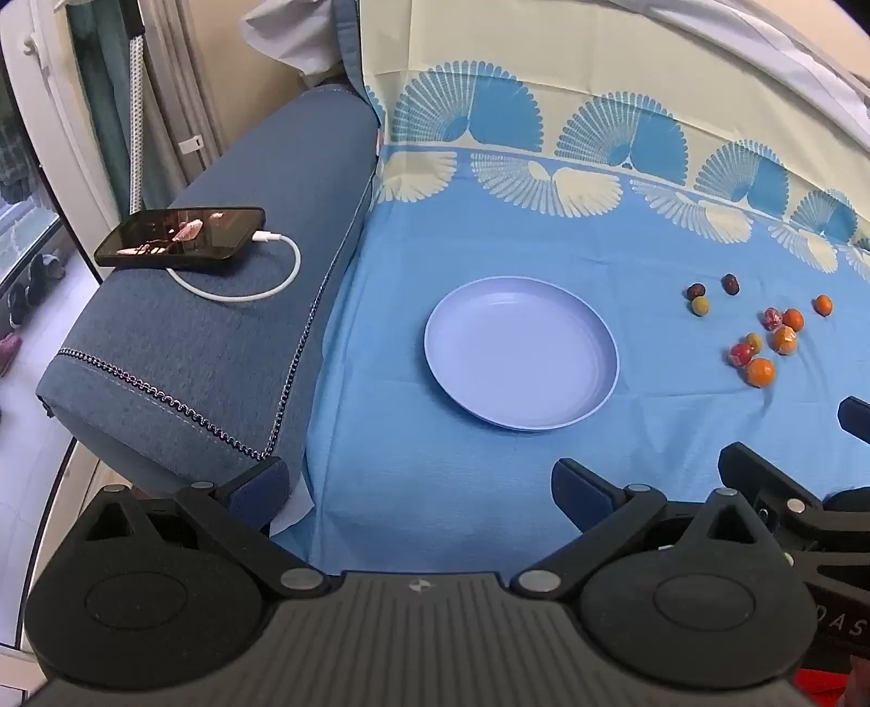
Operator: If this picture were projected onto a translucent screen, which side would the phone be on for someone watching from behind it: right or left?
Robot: right
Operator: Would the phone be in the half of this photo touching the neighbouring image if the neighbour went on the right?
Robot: no
